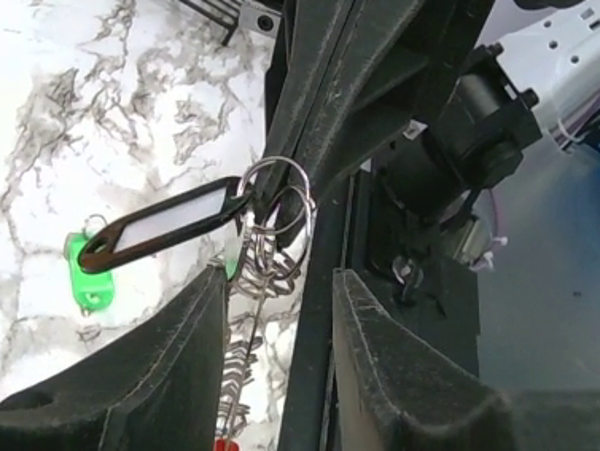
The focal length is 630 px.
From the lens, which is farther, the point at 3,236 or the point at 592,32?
the point at 592,32

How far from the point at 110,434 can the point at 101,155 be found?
1.233 ft

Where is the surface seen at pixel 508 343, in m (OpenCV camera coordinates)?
(0.176, 0.099, 0.526)

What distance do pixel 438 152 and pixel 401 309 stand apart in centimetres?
12.9

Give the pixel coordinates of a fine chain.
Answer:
(241, 364)

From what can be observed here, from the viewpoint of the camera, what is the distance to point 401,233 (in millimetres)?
520

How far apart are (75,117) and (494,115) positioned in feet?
0.953

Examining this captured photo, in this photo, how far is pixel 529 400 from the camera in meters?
0.034

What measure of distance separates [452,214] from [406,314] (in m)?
0.116

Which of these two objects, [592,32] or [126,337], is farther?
[592,32]

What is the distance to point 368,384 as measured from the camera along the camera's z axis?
0.082 meters

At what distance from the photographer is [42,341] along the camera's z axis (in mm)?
328

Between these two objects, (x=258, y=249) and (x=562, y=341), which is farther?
(x=562, y=341)

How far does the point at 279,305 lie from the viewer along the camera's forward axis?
1.391 ft

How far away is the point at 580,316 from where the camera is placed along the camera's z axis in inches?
23.82

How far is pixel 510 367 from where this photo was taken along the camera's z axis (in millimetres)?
509

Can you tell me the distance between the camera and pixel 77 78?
44.0cm

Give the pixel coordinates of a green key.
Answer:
[86,281]

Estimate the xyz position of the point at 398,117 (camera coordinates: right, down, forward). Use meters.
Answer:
(0.032, -0.036, 0.204)
